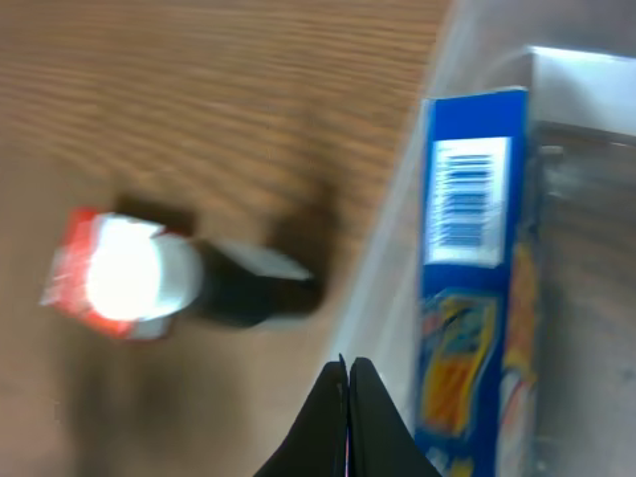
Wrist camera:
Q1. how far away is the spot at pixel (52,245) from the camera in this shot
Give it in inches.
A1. Maybe 14.1 inches.

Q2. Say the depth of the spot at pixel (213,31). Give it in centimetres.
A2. I'd estimate 31.4 centimetres.

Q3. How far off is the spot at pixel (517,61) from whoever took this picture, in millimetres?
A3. It's roughly 212 millimetres from the lens.

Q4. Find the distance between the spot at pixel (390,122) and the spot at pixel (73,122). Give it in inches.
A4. About 11.1 inches, straight-line.

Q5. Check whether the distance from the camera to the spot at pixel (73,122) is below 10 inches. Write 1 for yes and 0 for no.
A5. 0

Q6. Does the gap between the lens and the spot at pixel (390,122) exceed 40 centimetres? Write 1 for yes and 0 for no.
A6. 0

